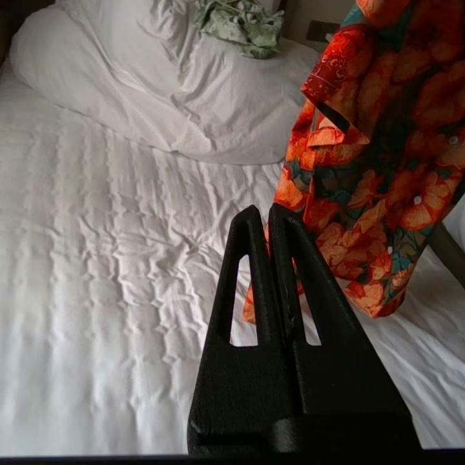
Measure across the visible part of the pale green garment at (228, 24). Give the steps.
True size ≈ 23.1 cm
Edge pixels: (195, 18), (279, 33)
Size in pixels = sqrt((279 - 195)^2 + (33 - 18)^2) = 85 px
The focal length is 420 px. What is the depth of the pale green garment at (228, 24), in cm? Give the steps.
Depth = focal length * true size / size in pixels = 420 * 23.1 / 85 = 114.1 cm
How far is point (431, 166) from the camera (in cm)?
56.7
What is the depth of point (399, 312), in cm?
88.8
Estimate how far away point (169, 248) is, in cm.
91.6
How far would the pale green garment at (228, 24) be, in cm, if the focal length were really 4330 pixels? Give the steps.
Depth = focal length * true size / size in pixels = 4330 * 23.1 / 85 = 1176.7 cm
